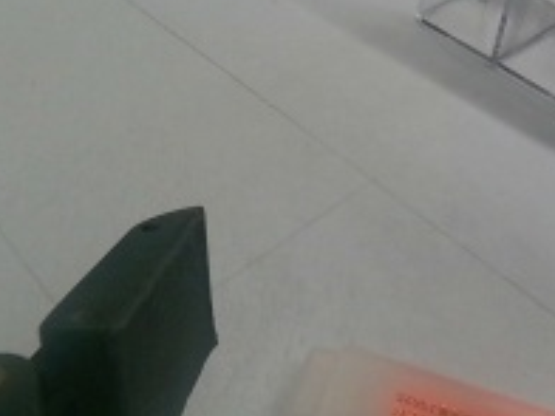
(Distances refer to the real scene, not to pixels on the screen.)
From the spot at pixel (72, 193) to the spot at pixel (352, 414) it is 4 inches.
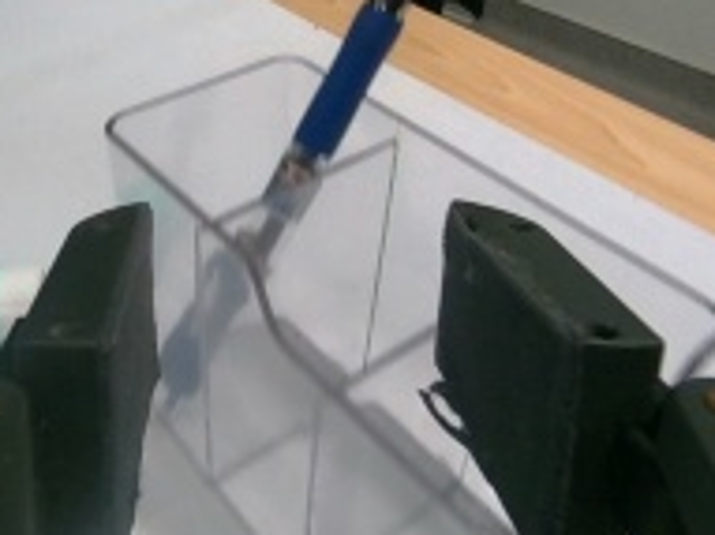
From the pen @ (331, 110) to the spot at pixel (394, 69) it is 9 inches.
